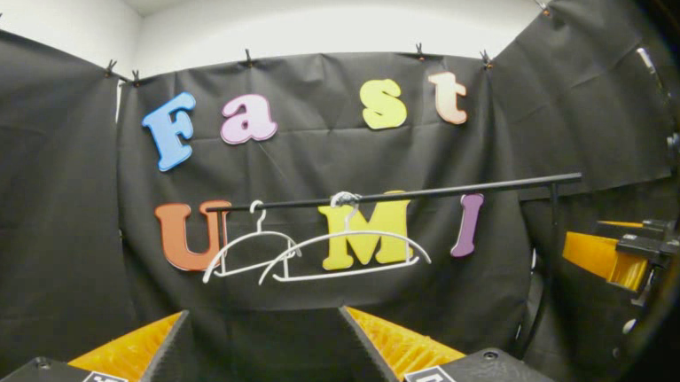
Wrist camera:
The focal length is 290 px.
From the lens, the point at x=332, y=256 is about 811 millimetres away.
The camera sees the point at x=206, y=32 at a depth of 1013 millimetres.
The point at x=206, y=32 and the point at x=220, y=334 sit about 1426 millimetres from each other.
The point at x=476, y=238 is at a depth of 856 millimetres.
